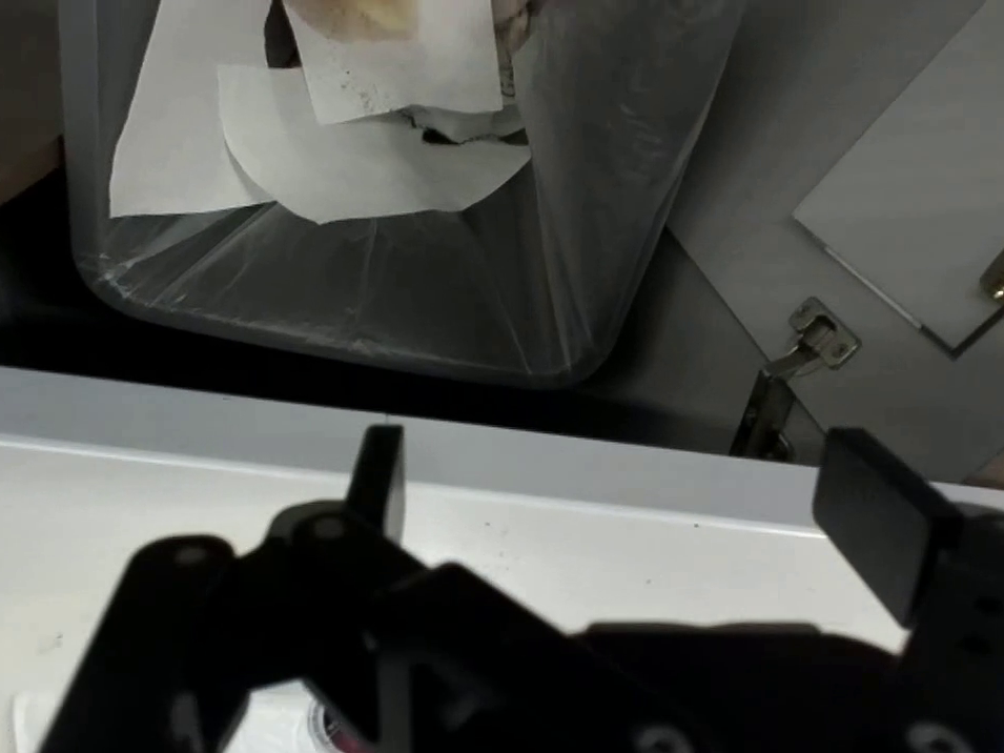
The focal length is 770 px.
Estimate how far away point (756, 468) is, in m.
0.284
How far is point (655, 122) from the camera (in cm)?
49.8
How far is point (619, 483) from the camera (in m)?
0.262
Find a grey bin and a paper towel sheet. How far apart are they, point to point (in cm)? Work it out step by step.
Grey bin: at (479, 296), depth ≈ 61.2 cm
Paper towel sheet: at (357, 169), depth ≈ 65.1 cm
Offset in the image plane ≈ 15.1 cm
Depth offset = 65.1 − 61.2 = 3.9 cm
Total distance = √(offset in the image plane² + depth offset²) = √(15.1² + 3.9²) = 15.6 cm
